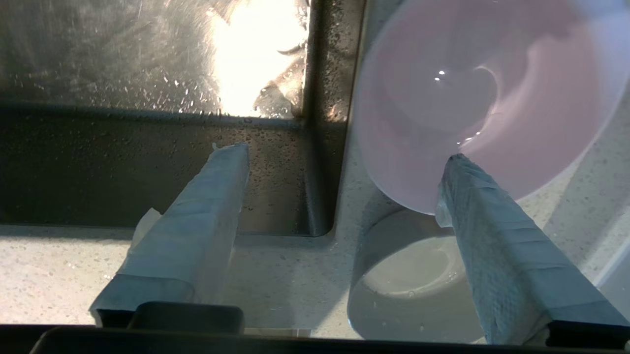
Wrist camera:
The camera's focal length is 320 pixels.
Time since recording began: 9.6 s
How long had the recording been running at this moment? The recording had been running for 9.6 seconds.
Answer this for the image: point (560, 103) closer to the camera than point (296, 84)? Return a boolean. true
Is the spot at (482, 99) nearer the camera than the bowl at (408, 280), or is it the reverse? the spot at (482, 99)
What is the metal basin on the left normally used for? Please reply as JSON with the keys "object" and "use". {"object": "sink", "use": "washing dishes, food or hands"}
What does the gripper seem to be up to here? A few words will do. Possibly handling dishes by a sink
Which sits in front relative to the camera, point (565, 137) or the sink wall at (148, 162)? point (565, 137)
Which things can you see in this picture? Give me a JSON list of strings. ["metal sink", "pale pink bowl", "translucent whitish container", "speckled light countertop", "tape-wrapped gripper fingers"]
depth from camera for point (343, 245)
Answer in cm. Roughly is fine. 26 centimetres
